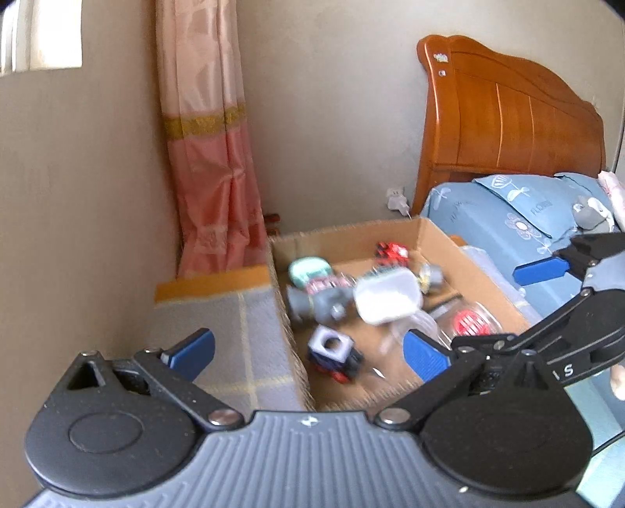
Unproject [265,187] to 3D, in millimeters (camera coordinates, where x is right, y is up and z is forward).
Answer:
(-176, 297, 1115)

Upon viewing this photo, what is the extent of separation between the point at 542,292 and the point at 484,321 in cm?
49.5

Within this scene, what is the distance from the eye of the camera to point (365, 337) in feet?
1.057

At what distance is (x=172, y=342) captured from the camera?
0.325 meters

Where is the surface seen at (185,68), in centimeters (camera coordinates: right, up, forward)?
(-28.6, 44.5, 51.3)

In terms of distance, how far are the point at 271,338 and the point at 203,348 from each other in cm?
22.0

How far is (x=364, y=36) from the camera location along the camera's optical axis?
820 millimetres

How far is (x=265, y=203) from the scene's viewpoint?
115.5cm

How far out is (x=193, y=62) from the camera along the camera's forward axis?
507 mm

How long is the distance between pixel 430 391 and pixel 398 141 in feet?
4.014

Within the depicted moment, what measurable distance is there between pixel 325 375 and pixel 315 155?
964 mm

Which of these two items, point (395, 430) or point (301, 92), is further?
point (301, 92)

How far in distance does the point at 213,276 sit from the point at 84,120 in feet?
1.031

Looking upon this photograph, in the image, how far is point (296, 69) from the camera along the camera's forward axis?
0.868m

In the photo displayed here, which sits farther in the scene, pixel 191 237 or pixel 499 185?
pixel 499 185

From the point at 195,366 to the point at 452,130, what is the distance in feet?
3.731

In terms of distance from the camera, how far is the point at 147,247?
54.2 cm

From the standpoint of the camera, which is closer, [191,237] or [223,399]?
[223,399]

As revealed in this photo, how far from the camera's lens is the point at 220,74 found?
552mm

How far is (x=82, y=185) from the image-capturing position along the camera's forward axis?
0.289m

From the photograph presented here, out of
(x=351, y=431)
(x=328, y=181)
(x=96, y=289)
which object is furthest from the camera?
(x=328, y=181)

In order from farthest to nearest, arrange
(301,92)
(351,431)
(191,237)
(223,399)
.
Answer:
1. (301,92)
2. (191,237)
3. (223,399)
4. (351,431)

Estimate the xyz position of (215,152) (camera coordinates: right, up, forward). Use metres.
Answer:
(-0.240, 0.279, 0.674)
